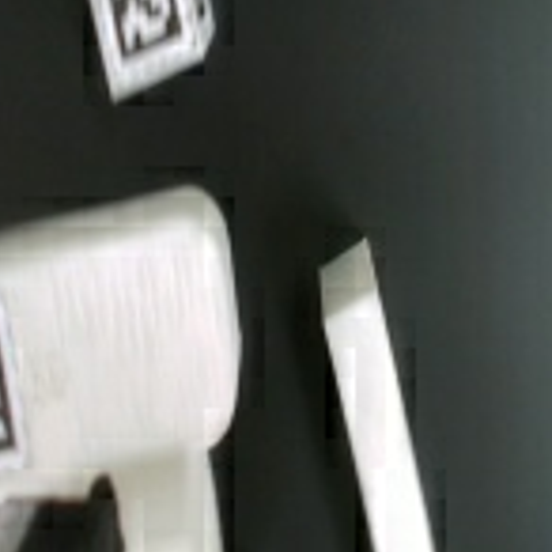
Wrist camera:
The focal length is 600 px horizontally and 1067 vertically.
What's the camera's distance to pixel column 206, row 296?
Approximately 0.144 m
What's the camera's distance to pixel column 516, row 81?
Approximately 0.222 m
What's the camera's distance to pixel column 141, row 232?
Approximately 0.142 m
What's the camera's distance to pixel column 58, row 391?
Approximately 0.149 m
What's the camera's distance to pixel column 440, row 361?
Approximately 0.245 m
